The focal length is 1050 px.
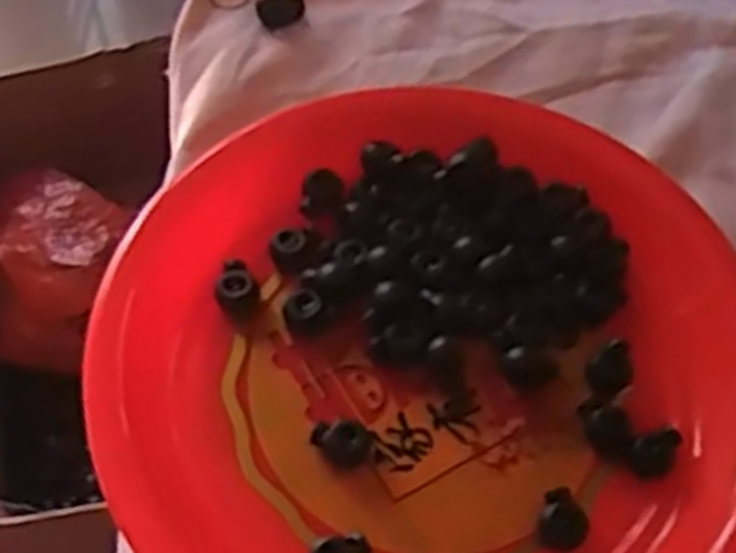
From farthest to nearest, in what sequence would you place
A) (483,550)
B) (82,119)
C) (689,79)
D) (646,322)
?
(82,119)
(689,79)
(646,322)
(483,550)

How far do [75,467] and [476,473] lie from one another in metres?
0.57

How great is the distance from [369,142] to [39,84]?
495mm

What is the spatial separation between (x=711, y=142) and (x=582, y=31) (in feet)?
0.27

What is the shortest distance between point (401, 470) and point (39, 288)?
55.1 centimetres

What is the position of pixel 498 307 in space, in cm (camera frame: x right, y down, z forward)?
(5.3, 1.2, 42.4)

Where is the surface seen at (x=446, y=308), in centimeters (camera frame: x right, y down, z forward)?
(3.1, 1.3, 42.0)

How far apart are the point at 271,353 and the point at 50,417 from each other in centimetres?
52.8

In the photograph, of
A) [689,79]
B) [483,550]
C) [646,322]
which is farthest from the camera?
[689,79]

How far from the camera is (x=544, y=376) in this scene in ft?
1.37

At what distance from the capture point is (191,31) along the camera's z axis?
503mm

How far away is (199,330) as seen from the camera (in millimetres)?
421

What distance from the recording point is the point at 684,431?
1.332 ft

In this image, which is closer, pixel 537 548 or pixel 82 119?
pixel 537 548

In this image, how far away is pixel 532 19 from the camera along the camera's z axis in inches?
20.19

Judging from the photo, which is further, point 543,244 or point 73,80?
point 73,80

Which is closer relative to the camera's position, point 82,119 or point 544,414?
point 544,414

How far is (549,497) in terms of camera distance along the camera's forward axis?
0.39 m

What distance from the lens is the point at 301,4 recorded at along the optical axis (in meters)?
0.50

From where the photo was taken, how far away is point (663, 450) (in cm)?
39.9

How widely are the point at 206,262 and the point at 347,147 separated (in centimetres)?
7.9

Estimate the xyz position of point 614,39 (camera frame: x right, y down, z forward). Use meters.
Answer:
(0.117, -0.112, 0.509)

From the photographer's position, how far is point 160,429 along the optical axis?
38.8 centimetres
